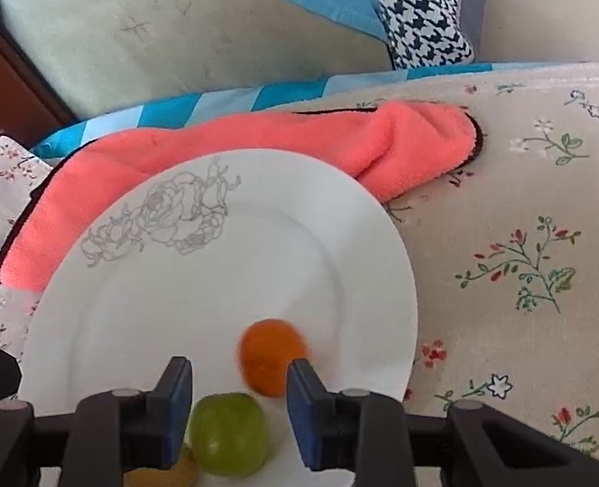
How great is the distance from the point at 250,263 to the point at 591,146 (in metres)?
0.183

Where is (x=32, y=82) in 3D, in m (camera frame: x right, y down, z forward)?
(-0.252, -0.157, 0.431)

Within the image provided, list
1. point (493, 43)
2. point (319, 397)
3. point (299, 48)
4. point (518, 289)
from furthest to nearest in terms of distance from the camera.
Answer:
point (493, 43) → point (299, 48) → point (518, 289) → point (319, 397)

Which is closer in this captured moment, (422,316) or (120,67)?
(422,316)

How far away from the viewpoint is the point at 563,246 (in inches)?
8.07

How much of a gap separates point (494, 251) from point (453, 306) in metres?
0.033

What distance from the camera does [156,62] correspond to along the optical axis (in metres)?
0.389

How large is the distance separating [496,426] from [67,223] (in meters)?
0.280

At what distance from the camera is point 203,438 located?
0.177m

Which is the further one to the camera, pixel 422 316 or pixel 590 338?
pixel 422 316

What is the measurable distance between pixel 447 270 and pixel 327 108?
141 millimetres

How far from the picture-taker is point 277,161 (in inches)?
10.23

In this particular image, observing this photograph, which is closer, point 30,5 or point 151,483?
point 151,483

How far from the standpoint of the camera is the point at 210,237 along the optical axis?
261mm

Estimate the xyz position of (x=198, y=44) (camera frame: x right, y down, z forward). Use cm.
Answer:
(-7.3, -15.0, 36.1)

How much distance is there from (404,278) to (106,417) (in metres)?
0.143

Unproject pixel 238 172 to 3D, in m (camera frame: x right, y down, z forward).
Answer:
(-0.032, -0.037, 0.268)

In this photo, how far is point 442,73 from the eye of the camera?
30.4 centimetres

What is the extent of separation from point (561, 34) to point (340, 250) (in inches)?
31.09

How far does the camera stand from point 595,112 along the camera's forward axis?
9.41 inches

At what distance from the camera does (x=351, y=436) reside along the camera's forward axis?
0.094 m

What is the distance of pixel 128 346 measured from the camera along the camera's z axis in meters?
0.243

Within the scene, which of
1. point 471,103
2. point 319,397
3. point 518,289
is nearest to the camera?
point 319,397
